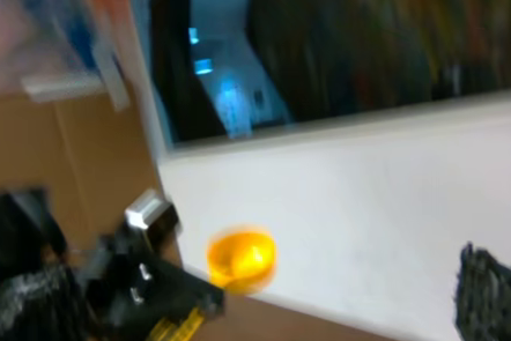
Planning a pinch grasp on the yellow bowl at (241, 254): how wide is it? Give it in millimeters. Approximately 61 mm.
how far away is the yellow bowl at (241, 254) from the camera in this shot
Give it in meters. Its depth is about 0.356 m.
